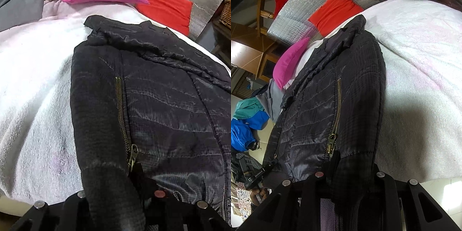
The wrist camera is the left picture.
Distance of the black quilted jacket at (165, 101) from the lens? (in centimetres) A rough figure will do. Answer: 20 centimetres, roughly.
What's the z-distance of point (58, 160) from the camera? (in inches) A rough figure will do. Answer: Maybe 6 inches.
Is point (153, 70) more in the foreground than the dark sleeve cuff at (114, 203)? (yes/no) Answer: no
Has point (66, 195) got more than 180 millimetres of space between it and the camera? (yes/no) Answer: no
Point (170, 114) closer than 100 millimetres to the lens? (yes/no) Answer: no
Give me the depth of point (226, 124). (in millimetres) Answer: The camera is 215 millimetres from point (226, 124).
